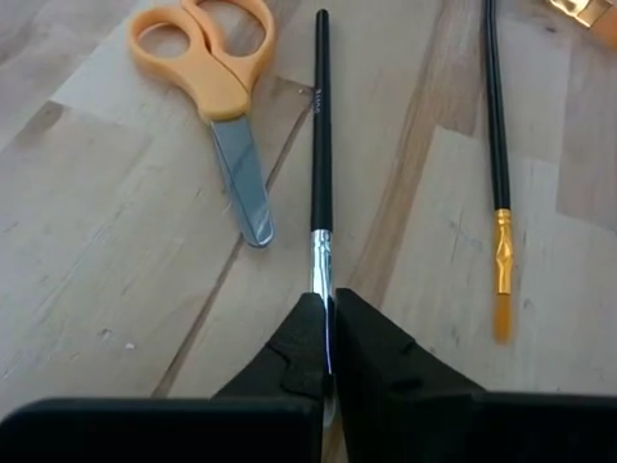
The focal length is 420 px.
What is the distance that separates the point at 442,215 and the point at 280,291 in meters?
0.06

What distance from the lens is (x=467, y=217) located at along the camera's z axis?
13.4 centimetres

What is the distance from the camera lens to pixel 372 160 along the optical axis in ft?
0.46

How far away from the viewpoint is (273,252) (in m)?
0.12

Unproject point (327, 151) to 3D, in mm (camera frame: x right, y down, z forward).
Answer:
(6, -27, 139)

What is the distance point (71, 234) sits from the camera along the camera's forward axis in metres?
0.12

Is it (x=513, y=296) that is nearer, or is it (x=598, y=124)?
(x=513, y=296)

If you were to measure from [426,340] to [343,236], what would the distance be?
0.04m

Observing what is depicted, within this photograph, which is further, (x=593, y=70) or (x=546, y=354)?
(x=593, y=70)

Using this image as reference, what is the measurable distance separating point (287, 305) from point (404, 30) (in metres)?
0.13

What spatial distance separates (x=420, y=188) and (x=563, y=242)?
0.05 m

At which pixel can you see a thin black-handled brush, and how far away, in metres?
(319, 143), 0.140 metres

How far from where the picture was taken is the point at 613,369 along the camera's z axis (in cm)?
11.6

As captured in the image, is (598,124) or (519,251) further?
(598,124)

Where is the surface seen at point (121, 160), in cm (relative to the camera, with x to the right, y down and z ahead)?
(-6.1, -2.3, 13.3)

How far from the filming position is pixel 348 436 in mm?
80

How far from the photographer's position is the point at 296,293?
11.7 centimetres

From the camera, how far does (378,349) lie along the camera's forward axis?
7.2 centimetres
